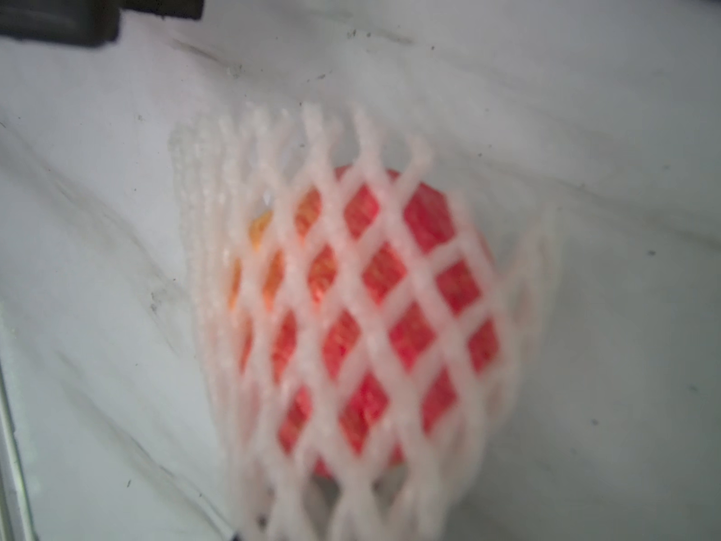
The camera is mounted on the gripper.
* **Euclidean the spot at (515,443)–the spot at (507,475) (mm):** 9
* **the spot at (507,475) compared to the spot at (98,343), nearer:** spot at (507,475)
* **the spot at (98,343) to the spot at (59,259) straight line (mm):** 45
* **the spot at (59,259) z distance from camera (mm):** 130
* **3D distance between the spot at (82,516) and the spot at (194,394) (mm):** 73
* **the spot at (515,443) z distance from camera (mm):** 94
